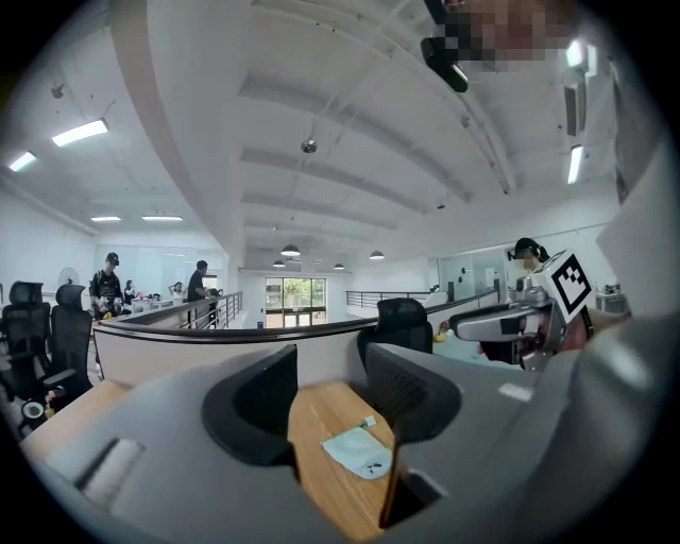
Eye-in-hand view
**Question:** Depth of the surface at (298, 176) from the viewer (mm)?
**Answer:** ~3320 millimetres.

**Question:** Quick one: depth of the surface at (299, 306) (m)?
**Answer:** ~6.726 metres.

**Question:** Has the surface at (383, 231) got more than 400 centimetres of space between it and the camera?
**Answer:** Yes.

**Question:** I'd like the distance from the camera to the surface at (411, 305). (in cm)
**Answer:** ~85.5 centimetres.

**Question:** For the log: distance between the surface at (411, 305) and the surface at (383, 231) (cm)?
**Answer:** ~606.0 centimetres.

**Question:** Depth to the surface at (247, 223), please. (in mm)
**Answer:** ~4977 millimetres.

